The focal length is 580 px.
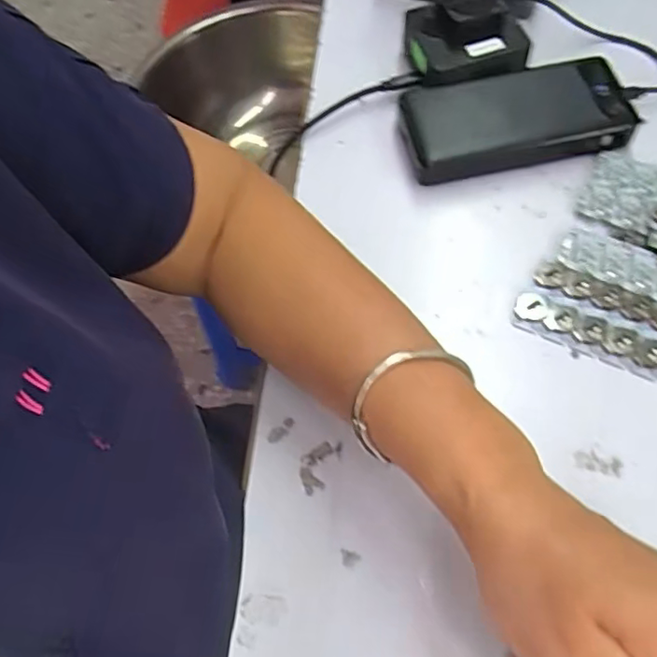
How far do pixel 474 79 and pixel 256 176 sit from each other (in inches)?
8.34

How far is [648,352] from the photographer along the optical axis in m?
0.329

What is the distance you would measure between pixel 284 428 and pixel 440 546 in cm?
10.8

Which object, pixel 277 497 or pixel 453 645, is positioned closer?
pixel 453 645

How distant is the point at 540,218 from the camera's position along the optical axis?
1.264 feet

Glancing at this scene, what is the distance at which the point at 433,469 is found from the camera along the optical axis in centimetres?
22.5

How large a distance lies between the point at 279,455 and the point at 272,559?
0.181 ft

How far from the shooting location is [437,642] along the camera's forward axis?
10.73 inches

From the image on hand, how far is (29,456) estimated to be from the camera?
19.2 cm

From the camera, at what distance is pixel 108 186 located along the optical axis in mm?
235

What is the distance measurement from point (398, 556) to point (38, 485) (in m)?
0.176

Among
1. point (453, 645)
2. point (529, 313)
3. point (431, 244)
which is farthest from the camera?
point (431, 244)

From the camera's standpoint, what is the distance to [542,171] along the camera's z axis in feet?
1.331

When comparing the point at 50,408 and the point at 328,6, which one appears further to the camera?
the point at 328,6

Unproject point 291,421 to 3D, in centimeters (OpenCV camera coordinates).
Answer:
(-2.1, 5.4, 33.3)

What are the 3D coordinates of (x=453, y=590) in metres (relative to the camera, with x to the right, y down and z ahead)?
(0.063, 0.131, 0.281)

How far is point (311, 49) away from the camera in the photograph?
84.1cm

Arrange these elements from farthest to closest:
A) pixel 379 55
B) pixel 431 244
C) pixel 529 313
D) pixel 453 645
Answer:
pixel 379 55 > pixel 431 244 > pixel 529 313 > pixel 453 645

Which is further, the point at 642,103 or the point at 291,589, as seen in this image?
the point at 642,103

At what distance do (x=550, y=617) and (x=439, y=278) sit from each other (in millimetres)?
230

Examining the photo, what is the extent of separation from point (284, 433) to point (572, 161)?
27.6 centimetres

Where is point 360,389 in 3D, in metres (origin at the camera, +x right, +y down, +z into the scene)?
(0.014, 0.026, 0.248)

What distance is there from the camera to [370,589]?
0.288 m
